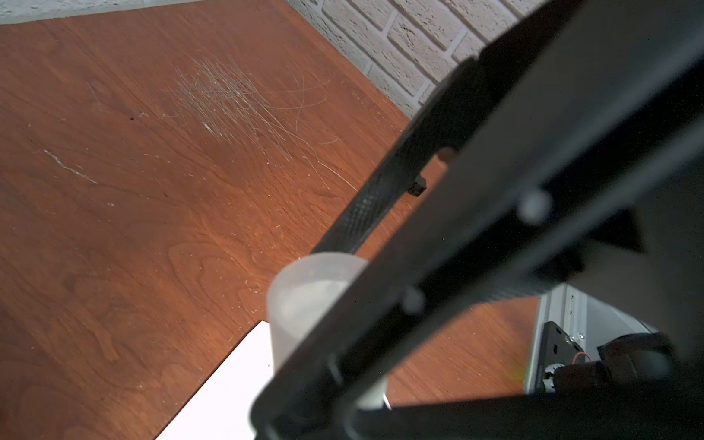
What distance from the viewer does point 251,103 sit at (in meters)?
0.412

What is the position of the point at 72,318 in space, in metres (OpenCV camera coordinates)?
(-0.216, 0.071, 0.203)

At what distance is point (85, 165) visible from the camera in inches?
10.44

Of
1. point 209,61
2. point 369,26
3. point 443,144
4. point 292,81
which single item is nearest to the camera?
point 443,144

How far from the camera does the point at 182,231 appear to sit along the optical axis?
0.908ft

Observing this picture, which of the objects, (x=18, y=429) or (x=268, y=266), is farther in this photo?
(x=268, y=266)

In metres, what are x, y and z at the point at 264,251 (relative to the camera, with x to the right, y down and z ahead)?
(-0.096, 0.032, 0.306)

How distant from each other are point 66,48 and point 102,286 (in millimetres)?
279

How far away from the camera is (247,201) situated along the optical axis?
1.075ft

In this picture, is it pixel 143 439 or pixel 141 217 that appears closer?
pixel 143 439

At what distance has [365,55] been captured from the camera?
628 millimetres

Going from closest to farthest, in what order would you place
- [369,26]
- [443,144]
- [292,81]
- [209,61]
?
1. [443,144]
2. [209,61]
3. [292,81]
4. [369,26]

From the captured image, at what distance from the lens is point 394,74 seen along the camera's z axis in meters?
0.618

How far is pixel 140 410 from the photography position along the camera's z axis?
194mm

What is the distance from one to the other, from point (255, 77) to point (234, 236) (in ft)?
0.856

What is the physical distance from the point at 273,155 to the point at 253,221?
102 mm

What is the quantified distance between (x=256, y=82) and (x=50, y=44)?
229 millimetres

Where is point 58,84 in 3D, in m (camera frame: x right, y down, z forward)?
(-0.310, -0.134, 0.294)

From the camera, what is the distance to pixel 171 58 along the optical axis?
0.385m

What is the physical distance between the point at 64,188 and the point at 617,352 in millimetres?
569

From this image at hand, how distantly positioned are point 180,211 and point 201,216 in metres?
0.020

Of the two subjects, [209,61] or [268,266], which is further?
[209,61]

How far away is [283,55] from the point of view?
0.505 metres
